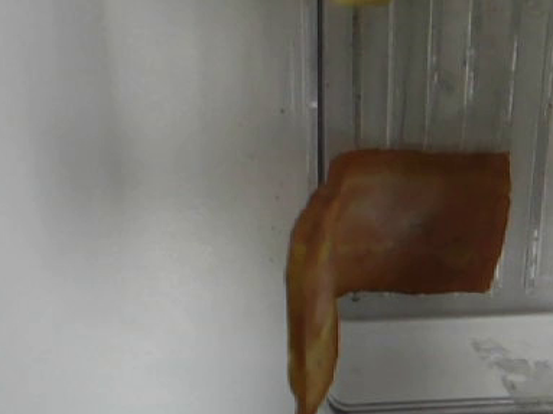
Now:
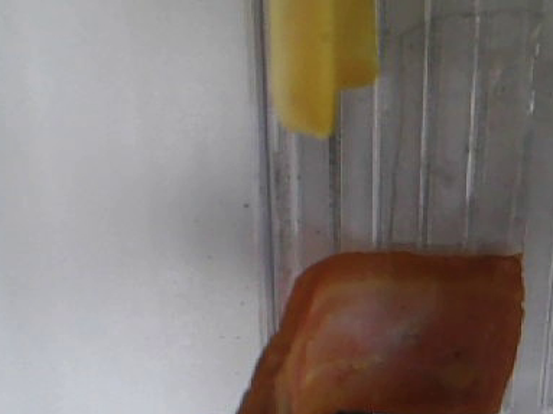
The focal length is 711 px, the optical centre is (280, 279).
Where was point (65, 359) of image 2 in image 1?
[126, 248]
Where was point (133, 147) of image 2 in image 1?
[189, 60]
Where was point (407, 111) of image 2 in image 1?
[416, 30]
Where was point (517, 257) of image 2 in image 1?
[505, 154]
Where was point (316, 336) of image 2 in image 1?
[342, 219]
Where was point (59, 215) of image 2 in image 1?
[125, 120]
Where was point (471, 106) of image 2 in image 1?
[468, 25]
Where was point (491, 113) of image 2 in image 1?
[484, 32]
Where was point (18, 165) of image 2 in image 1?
[91, 75]
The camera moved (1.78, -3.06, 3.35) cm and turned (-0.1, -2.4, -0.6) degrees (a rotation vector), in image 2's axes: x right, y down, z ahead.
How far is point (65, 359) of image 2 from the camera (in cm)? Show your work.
In image 1: (126, 248)
Lens distortion: small
Corrected for the turn = (126, 248) rotated by (0.1, 2.4, 0.6) degrees = (157, 246)
Disparity in y = 246 - 359 = -113 px
Pixels from centre = 246 - 279 = -33 px
Depth = (focal length * move down - pixels from centre * move ahead) / disparity = (711 * (-3.06) - (-33) * 3.35) / (-113) = (-2175.66 - (-110.55)) / (-113) = -2065.11 / (-113) = 18.3 cm
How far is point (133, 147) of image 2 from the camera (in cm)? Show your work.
In image 1: (189, 60)
Lens distortion: small
Corrected for the turn = (189, 60) rotated by (0.1, 2.4, 0.6) degrees = (221, 59)
Disparity in x = 221 - 133 = 88 px
Pixels from centre = 221 - 280 = -59 px
Depth = (focal length * move right - pixels from centre * move ahead) / disparity = (711 * 1.78 - (-59) * 3.35) / 88 = (1265.58 - (-197.65)) / 88 = 1463.23 / 88 = 16.6 cm
